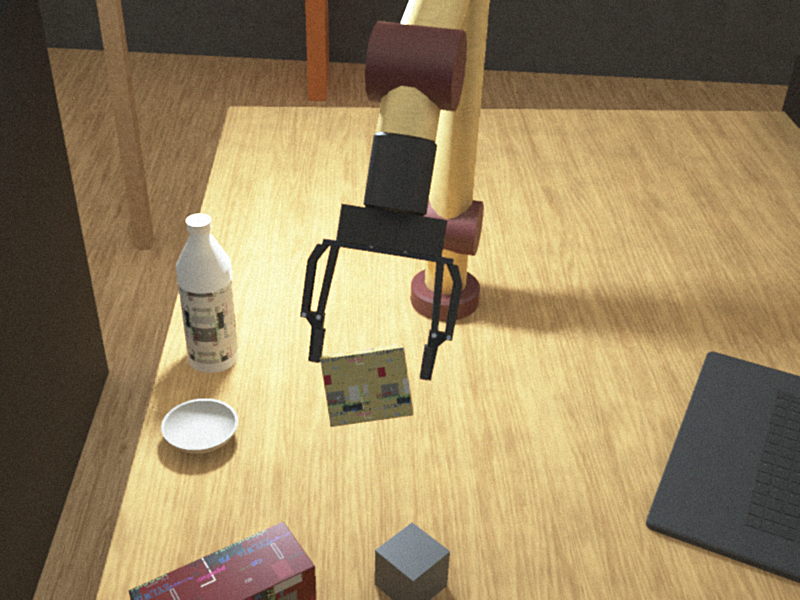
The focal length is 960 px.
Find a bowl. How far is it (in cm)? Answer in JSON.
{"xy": [199, 425], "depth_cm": 120.4}
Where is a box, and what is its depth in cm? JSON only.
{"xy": [367, 385], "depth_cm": 96.2}
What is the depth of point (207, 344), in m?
1.269
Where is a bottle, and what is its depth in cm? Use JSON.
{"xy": [207, 299], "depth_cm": 122.8}
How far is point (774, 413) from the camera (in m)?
1.238
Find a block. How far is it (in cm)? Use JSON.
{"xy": [411, 565], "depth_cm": 96.9}
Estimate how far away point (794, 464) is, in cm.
116.2
